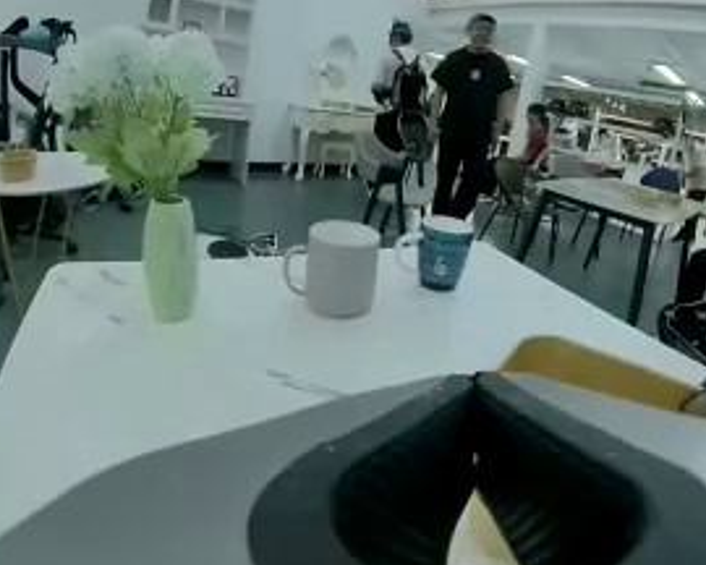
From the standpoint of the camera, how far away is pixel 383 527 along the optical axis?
82 mm

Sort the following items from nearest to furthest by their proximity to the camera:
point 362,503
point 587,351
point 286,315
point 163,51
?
point 362,503 < point 587,351 < point 163,51 < point 286,315

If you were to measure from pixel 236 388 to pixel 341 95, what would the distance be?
4200 millimetres

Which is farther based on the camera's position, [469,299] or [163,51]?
[469,299]

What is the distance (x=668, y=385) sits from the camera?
209mm

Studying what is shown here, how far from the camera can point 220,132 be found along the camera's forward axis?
3526 mm

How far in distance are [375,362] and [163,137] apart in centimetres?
28.9

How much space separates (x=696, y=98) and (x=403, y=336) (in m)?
5.314

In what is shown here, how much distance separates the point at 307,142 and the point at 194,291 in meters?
3.733

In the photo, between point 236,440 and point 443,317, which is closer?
point 236,440

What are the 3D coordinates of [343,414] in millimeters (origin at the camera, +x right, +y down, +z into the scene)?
(-3, 31, 96)

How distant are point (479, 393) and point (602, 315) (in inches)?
20.20

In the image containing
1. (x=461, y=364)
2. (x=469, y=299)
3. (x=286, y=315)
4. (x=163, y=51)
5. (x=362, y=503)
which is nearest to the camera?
(x=362, y=503)

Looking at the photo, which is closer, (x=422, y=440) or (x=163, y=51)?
(x=422, y=440)

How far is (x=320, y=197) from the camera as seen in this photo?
3502 millimetres

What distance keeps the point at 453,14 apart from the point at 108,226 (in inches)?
196.65

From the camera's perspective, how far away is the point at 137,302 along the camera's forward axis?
0.457 m

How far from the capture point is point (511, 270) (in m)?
0.636

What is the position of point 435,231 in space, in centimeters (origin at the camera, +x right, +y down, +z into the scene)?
(10.7, -6.6, 51.1)

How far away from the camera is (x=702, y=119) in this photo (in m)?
3.331

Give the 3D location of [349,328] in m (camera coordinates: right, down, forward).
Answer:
(-0.005, 0.051, 0.459)

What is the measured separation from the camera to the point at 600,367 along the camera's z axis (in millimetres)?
240

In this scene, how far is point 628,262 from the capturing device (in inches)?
109.62
